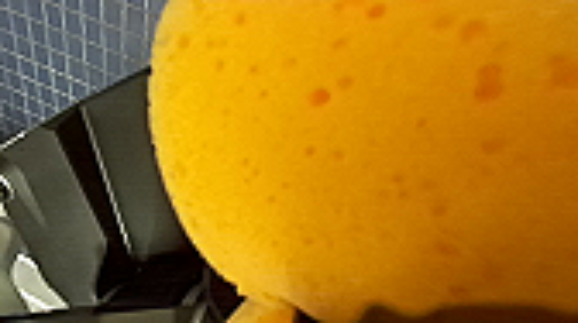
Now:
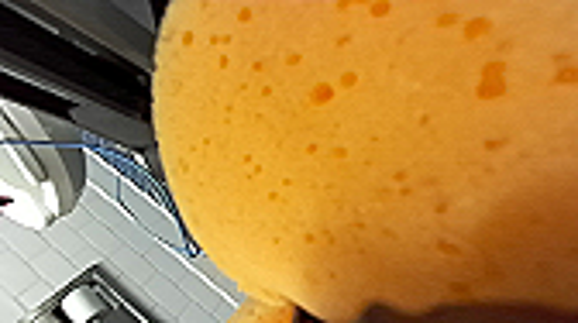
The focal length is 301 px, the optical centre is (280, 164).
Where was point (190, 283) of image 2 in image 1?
out of view
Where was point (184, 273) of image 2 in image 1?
out of view
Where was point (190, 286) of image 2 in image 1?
out of view
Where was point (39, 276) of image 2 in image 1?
out of view
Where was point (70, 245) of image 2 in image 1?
out of view
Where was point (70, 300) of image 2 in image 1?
out of view
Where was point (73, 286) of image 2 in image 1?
out of view
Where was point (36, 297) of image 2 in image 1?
out of view
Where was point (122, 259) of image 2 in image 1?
out of view
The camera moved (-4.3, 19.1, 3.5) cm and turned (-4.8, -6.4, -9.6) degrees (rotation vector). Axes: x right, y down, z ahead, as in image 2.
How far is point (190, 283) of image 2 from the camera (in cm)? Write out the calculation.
In image 1: out of view, so can't triangulate
Depth by eye ≈ 113.6 cm
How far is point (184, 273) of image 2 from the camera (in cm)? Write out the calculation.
In image 1: out of view, so can't triangulate
Depth by eye ≈ 115.1 cm
